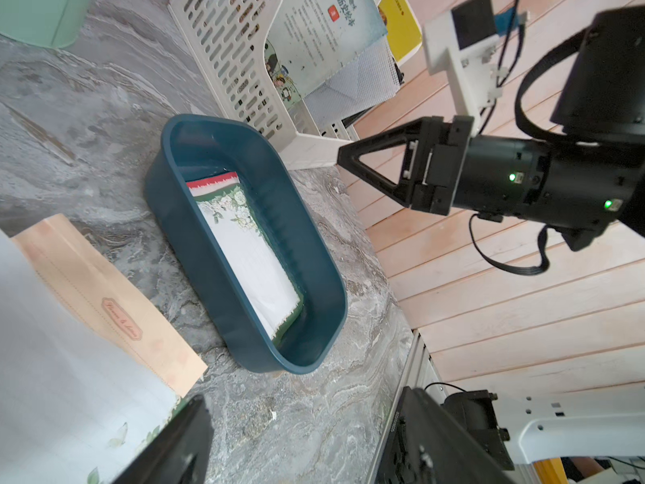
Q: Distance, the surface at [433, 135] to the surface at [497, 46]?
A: 8.7 cm
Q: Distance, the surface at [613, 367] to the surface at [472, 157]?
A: 66.7 cm
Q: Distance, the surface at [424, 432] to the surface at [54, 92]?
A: 32.9 cm
